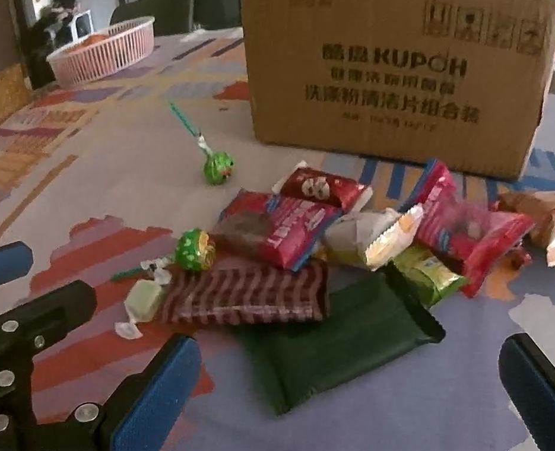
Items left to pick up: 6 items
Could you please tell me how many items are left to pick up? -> 6 items
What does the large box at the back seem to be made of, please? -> Cardboard
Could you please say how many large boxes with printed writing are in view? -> One
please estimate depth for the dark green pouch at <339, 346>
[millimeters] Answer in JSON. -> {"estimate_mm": 161}
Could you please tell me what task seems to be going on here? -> Sorting or picking up small items
